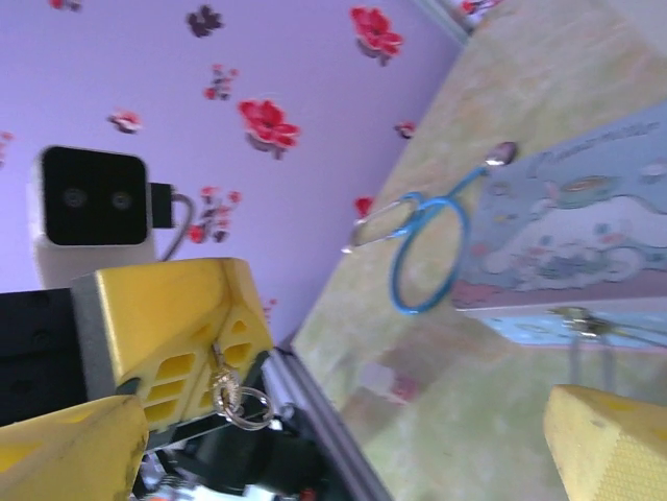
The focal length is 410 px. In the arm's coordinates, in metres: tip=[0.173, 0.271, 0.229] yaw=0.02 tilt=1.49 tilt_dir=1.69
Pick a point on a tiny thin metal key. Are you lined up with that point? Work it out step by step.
Tiny thin metal key: pixel (227, 391)
Spot straight below the gripper: below the image
Offset right in the image ≈ -0.042 m
Offset up in the image ≈ 0.025 m
Image right, in the arm's axes = (cos(yaw), sin(yaw)) = (cos(0.02), sin(0.02)) = (1.000, 0.020)
Image up, in the arm's axes = (-sin(yaw), cos(yaw)) = (-0.020, 1.000)
Move = offset right × image right + offset up × image up = -0.042 × (1.000, 0.020) + 0.025 × (-0.020, 1.000) = (-0.043, 0.024) m
Goal = tip + move = (0.173, 0.271) + (-0.043, 0.024) = (0.130, 0.295) m
Distance to move = √((-0.043)² + 0.024²) = 0.049 m
Lined up (within 0.02 m)? 0.049 ≥ 0.02, so no
